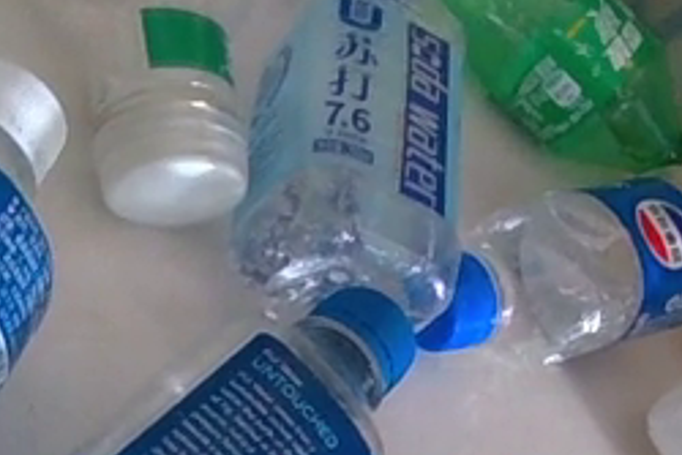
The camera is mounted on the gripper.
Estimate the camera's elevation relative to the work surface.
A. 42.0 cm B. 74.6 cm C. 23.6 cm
C. 23.6 cm
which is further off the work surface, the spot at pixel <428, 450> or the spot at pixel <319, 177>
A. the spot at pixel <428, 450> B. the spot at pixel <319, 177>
B. the spot at pixel <319, 177>
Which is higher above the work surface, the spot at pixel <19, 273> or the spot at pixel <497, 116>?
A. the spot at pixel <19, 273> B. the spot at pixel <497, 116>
A. the spot at pixel <19, 273>
